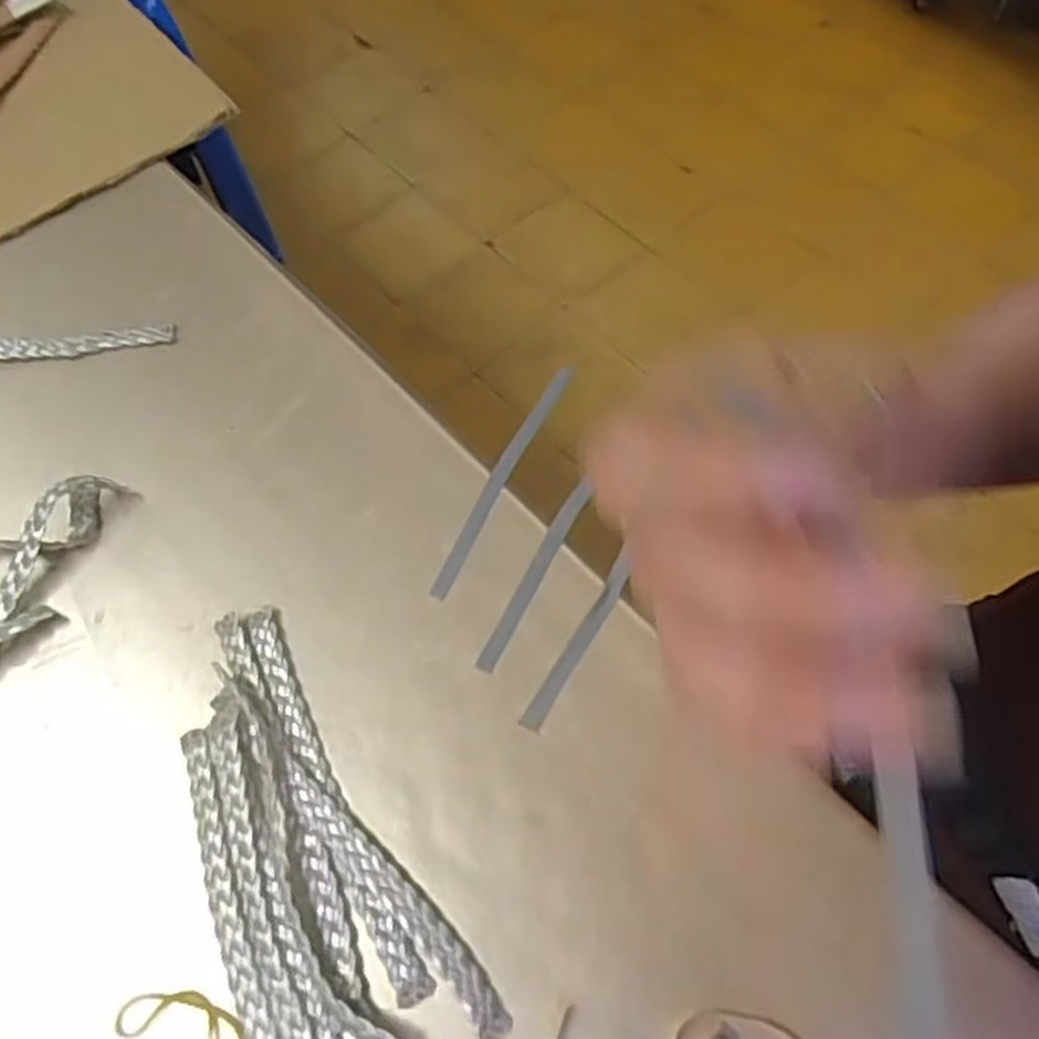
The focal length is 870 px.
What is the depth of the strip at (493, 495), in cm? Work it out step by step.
Edge pixels: (563, 367), (433, 598)
True span ≈ 13.9 cm
Span in pixels = √((563 - 433)² + (598 - 367)²) = 265 px
Depth = focal length × true span / span in pixels = 870 × 13.9 / 265 = 45.6 cm
